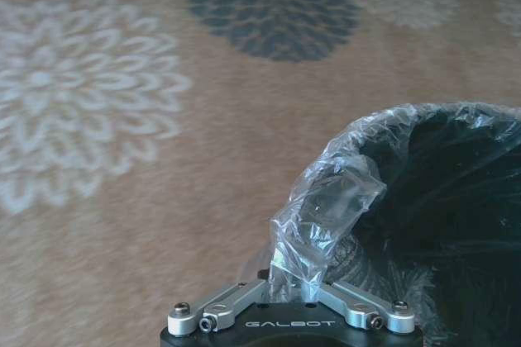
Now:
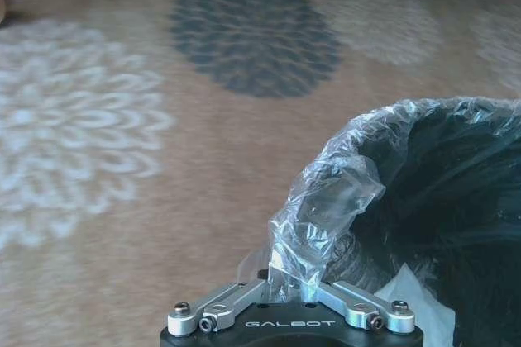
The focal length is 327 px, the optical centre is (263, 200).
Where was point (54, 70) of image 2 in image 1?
[69, 32]
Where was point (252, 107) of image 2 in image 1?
[270, 70]
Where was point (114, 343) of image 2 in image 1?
[144, 298]
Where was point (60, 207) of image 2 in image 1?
[84, 168]
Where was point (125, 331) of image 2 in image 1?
[154, 287]
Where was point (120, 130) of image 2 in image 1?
[139, 93]
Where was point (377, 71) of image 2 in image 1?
[394, 35]
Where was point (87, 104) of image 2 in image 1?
[103, 66]
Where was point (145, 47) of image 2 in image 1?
[159, 10]
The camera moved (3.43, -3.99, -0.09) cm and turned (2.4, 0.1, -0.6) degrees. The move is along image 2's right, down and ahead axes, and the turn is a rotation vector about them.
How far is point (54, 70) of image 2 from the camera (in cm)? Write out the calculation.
In image 1: (69, 32)
Lens distortion: small
Without the rotation = (69, 32) rotated by (-2.4, -0.1, 0.6) degrees = (74, 47)
Parallax in y = 47 - 70 = -23 px
Pixels from centre = 47 - 200 = -153 px
Depth = (focal length * move down - pixels from centre * move ahead) / parallax = (327 * (-3.99) - (-153) * (-0.09)) / (-23) = (-1304.73 - 13.77) / (-23) = -1318.5 / (-23) = 57.3 cm
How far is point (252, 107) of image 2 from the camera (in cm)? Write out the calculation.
In image 1: (270, 70)
Lens distortion: small
Without the rotation = (270, 70) rotated by (-2.4, -0.1, 0.6) degrees = (271, 86)
Parallax in y = 86 - 107 = -21 px
Pixels from centre = 86 - 200 = -114 px
Depth = (focal length * move down - pixels from centre * move ahead) / parallax = (327 * (-3.99) - (-114) * (-0.09)) / (-21) = (-1304.73 - 10.26) / (-21) = -1314.99 / (-21) = 62.6 cm
